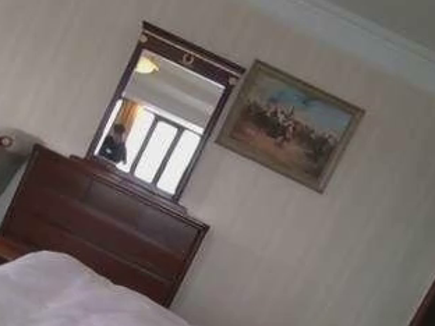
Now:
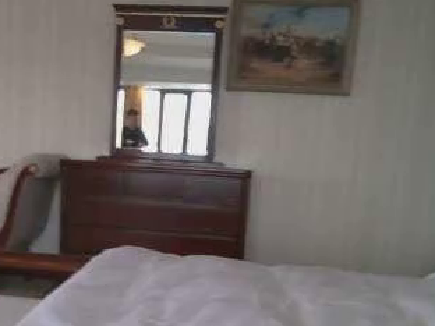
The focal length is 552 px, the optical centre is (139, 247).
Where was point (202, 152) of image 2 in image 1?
[171, 190]
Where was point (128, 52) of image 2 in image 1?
[141, 69]
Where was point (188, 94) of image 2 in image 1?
[180, 130]
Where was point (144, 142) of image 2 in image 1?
[121, 159]
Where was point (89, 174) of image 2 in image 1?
[58, 168]
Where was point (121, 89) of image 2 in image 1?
[120, 100]
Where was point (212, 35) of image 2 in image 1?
[222, 88]
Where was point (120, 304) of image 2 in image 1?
[36, 311]
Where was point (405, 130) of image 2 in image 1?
[357, 244]
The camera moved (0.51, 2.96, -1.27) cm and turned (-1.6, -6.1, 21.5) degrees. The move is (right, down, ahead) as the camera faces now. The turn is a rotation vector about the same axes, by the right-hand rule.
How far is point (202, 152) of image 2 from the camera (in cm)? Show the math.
In image 1: (171, 190)
Lens distortion: small
Corrected for the turn = (171, 190) rotated by (1.6, 6.1, -21.5) degrees = (203, 155)
Shift in y = 155 - 152 = 3 px, too small to triangulate
Estimated depth ~ 365.8 cm
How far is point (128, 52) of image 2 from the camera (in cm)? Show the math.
In image 1: (141, 69)
Lens distortion: small
Corrected for the turn = (141, 69) rotated by (1.6, 6.1, -21.5) degrees = (130, 53)
Shift in x = 130 - 128 = 2 px, too small to triangulate
Estimated depth ~ 359.8 cm
